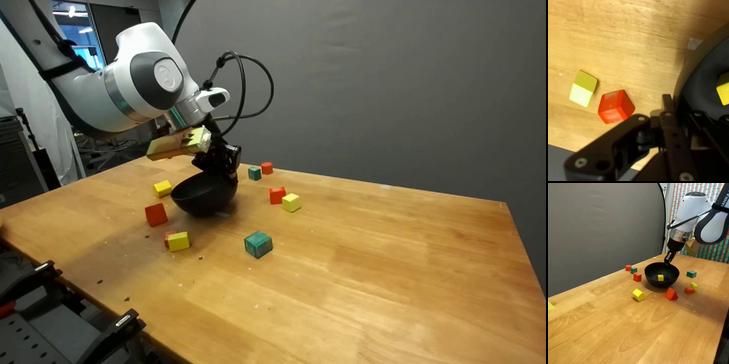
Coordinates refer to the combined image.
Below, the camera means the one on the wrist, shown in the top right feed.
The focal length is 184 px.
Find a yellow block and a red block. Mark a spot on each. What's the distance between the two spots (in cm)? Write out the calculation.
Yellow block: pixel (583, 88), depth ≈ 24.1 cm
Red block: pixel (615, 107), depth ≈ 25.0 cm
Gap in the image plane ≈ 4.8 cm
Depth gap = 25.0 − 24.1 = 0.9 cm
Distance = √(gap in the image plane² + depth gap²) = √(4.8² + 0.9²) = 4.9 cm
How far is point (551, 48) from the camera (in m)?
0.250
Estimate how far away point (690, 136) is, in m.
0.130
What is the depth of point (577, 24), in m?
0.220
